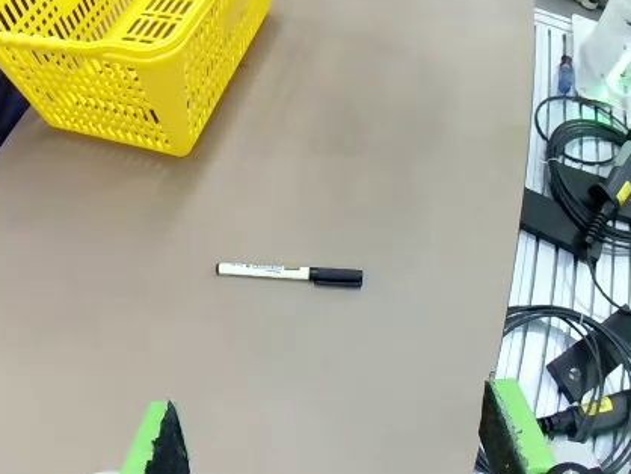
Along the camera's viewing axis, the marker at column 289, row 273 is 20.0 inches out.
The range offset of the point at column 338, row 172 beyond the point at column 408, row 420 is 4.8 inches.
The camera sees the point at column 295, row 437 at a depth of 17.3 inches.
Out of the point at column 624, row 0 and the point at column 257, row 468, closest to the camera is the point at column 257, row 468.
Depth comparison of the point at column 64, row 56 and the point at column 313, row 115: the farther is the point at column 313, row 115.
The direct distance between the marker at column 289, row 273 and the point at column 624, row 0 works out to 27.8 inches.
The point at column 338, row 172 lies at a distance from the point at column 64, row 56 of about 11.7 inches.
